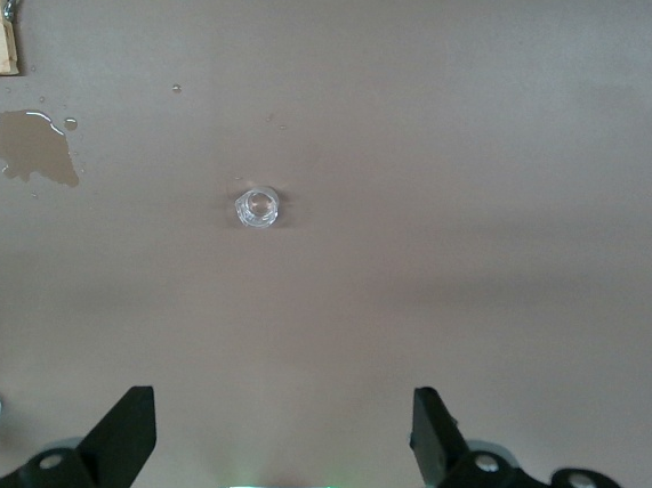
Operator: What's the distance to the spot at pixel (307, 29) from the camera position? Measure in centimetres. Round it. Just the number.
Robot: 54
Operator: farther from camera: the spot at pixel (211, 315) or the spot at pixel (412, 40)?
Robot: spot at pixel (211, 315)
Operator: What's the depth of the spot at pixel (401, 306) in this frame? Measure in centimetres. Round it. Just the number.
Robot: 64
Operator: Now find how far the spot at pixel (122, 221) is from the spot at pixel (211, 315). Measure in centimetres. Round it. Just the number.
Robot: 18
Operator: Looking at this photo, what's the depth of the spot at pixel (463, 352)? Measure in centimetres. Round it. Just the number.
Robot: 66
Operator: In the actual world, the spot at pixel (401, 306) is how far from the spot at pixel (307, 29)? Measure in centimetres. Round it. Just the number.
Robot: 39
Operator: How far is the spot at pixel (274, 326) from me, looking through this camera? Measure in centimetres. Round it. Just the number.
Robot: 64
